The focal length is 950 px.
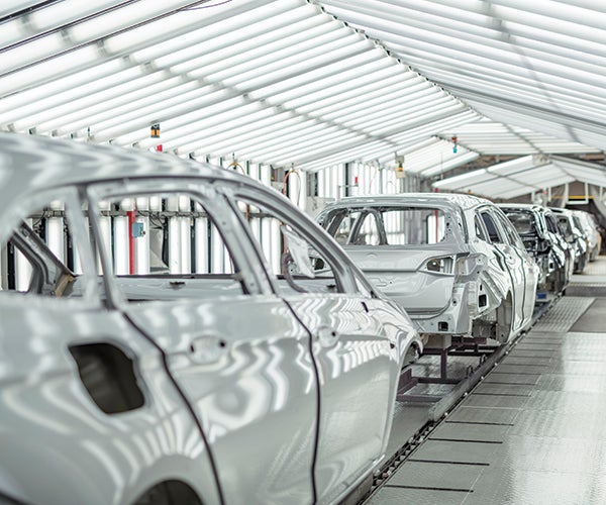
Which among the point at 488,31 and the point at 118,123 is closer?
the point at 488,31

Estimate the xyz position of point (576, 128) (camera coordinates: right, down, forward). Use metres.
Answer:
(5.93, -2.69, 20.66)

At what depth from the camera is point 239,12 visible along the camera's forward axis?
39.0 ft

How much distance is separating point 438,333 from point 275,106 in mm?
10670

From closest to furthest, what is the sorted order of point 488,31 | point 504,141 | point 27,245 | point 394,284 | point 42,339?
point 42,339
point 27,245
point 394,284
point 488,31
point 504,141

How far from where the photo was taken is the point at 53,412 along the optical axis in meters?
2.08

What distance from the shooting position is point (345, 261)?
439cm

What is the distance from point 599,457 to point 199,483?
4276 millimetres

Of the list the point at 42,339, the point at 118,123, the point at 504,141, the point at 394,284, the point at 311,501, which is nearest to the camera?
the point at 42,339

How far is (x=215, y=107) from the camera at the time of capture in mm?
16625

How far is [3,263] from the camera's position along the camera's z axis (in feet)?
45.5

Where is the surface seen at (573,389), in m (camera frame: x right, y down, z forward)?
(2.48, 1.25, 8.72)

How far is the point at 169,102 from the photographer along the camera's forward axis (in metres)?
15.4

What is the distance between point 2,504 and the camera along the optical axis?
2006mm

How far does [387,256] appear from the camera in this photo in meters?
8.33

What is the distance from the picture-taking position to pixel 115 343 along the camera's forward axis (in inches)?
93.1

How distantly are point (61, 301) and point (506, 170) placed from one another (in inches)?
1700

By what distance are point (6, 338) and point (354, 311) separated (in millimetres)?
2219

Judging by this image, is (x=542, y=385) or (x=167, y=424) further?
(x=542, y=385)

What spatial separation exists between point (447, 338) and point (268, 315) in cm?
570

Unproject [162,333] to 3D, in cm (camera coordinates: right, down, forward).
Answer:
(-37, 21, 252)

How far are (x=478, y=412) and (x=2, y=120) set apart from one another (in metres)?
8.50

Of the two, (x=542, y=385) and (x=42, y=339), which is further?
(x=542, y=385)
